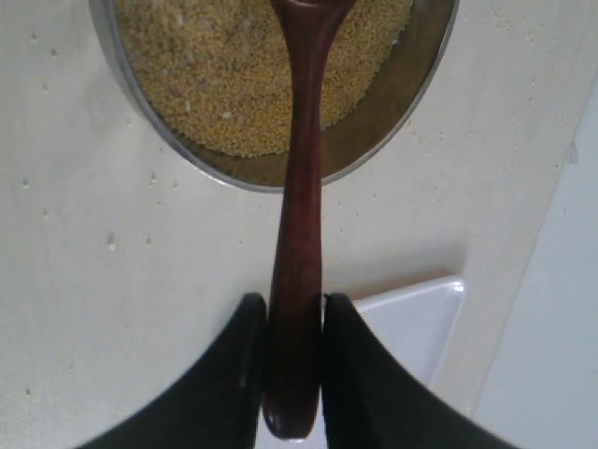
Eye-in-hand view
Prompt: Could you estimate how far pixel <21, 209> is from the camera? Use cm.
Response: Approximately 18.2 cm.

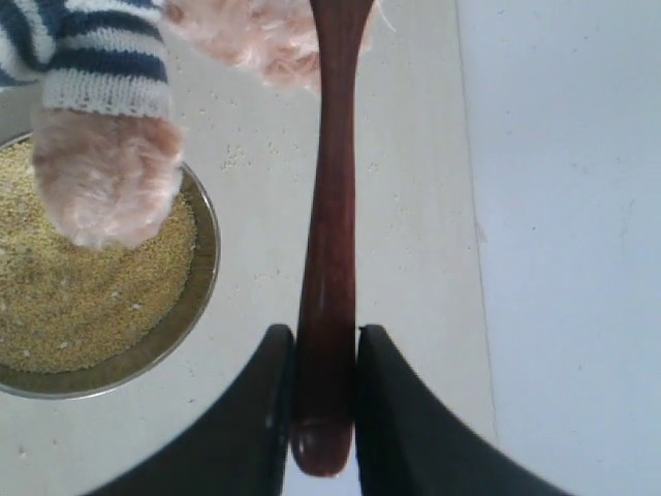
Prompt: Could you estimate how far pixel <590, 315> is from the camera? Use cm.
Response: Approximately 49.2 cm.

